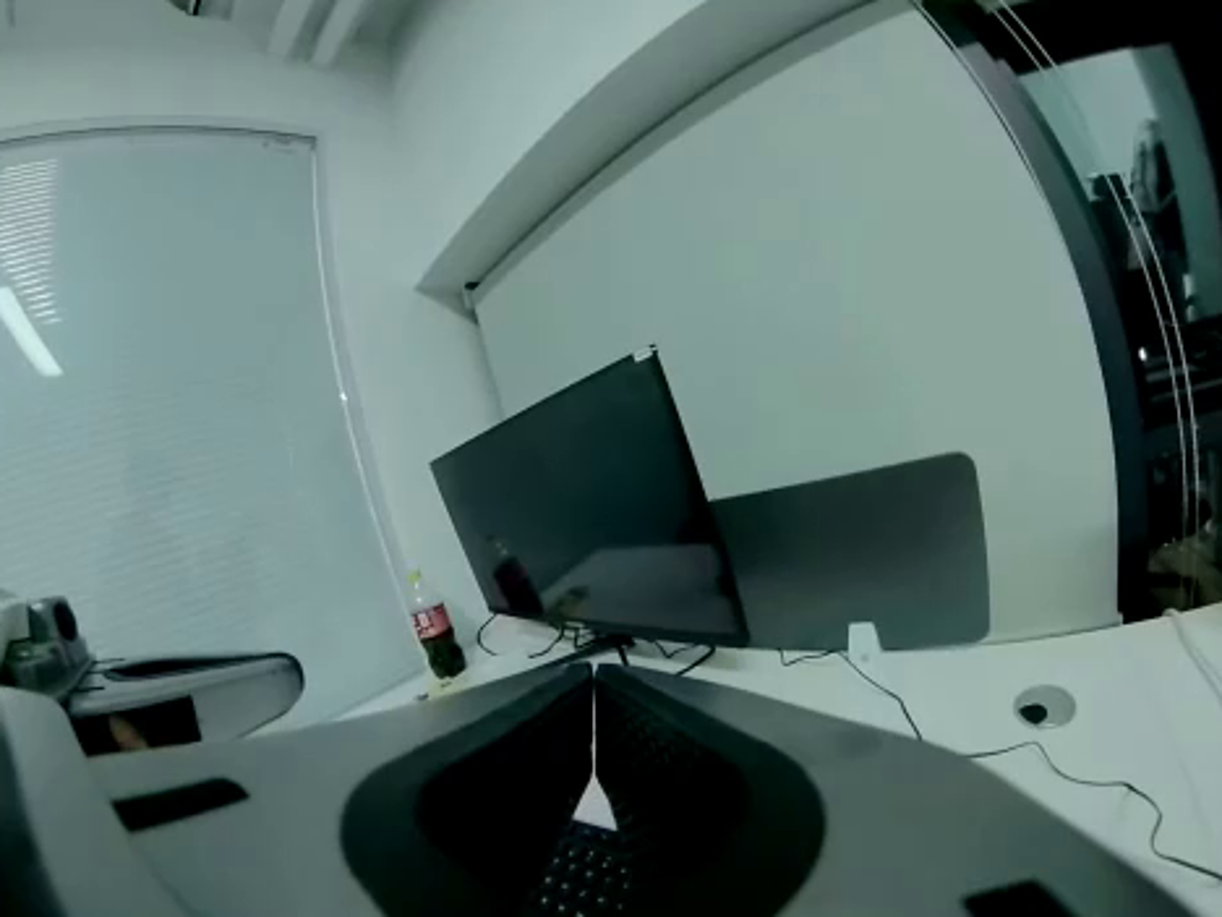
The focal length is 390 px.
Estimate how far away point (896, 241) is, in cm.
46.1
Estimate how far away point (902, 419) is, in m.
0.522
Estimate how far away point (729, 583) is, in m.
0.431
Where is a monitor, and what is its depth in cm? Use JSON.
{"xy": [580, 515], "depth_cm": 55.7}
